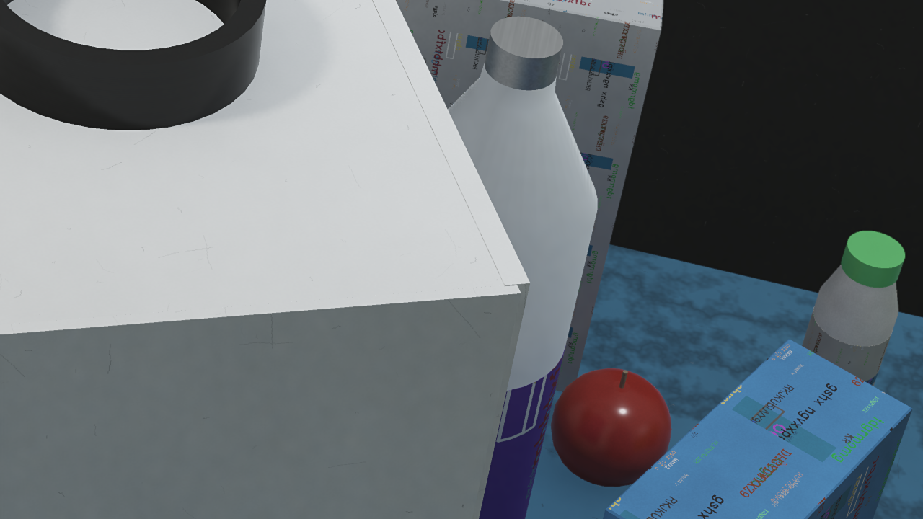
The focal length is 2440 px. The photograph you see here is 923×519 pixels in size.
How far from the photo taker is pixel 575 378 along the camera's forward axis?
1294mm

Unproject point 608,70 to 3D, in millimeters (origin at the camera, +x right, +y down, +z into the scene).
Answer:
(71, -91, 1172)

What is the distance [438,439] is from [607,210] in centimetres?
50.7

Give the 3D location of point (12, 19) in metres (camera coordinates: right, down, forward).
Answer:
(-0.133, -0.071, 0.725)

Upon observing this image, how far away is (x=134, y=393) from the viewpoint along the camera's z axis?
68.2 cm

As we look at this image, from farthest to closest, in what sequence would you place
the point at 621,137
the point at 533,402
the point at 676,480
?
the point at 621,137, the point at 533,402, the point at 676,480

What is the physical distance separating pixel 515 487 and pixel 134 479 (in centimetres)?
42.8

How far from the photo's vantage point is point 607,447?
3.982 feet

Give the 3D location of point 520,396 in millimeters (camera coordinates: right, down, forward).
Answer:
(26, 60, 1068)

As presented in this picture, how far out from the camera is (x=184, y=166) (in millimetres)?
722

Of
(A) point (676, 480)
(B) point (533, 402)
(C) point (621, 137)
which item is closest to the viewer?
(A) point (676, 480)

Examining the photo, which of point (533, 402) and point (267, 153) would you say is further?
point (533, 402)

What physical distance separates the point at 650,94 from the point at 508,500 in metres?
0.647

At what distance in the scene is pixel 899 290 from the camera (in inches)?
69.80

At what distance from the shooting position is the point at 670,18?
167.0cm

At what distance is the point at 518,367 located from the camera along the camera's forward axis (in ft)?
3.460

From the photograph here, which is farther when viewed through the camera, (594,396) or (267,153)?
(594,396)

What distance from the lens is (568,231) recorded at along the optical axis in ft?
3.347

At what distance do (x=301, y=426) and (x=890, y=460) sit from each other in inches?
16.54

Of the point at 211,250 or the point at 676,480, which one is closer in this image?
the point at 211,250

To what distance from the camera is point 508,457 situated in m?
1.092

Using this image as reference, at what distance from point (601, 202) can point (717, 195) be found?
21.36 inches
